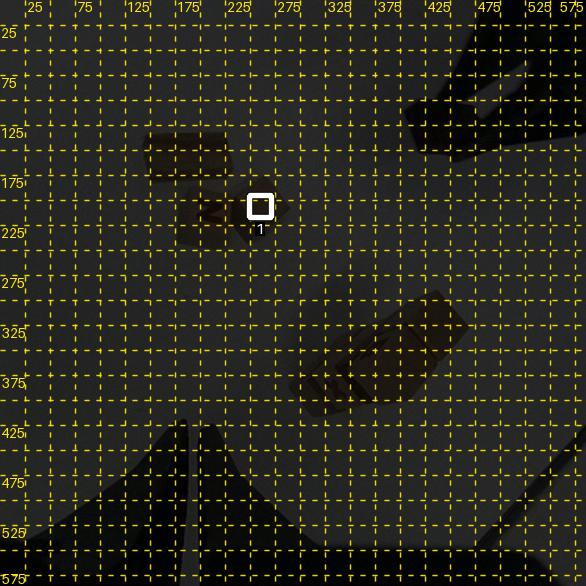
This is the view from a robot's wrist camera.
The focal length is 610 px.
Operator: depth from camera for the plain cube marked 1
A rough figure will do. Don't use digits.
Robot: forty-two centimetres
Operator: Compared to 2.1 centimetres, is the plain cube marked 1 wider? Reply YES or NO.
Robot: YES
